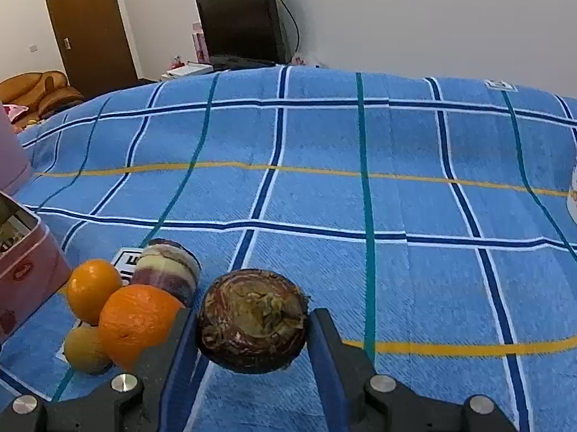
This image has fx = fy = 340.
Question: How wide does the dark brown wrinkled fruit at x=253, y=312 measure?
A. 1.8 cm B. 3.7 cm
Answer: B. 3.7 cm

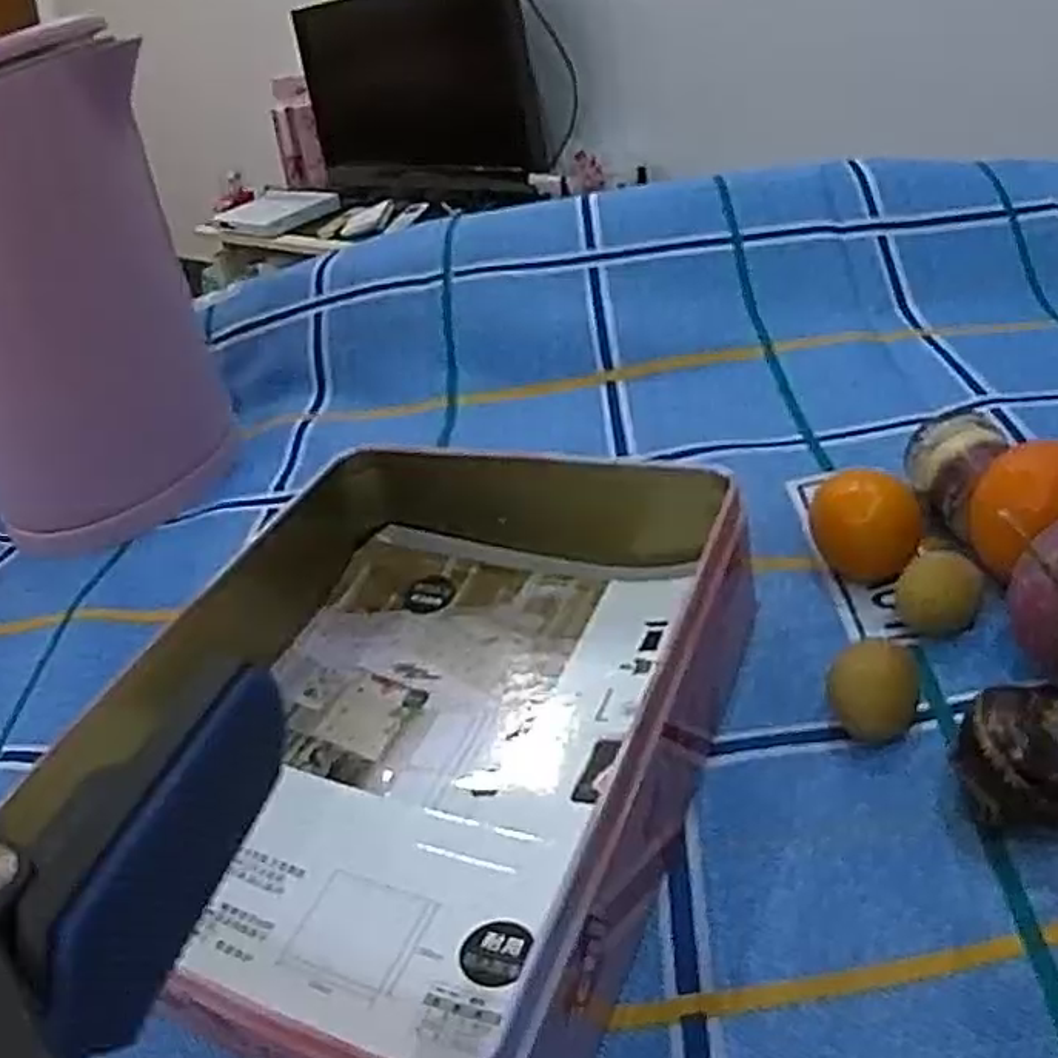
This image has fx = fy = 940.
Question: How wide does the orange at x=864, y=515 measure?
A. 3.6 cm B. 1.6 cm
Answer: A. 3.6 cm

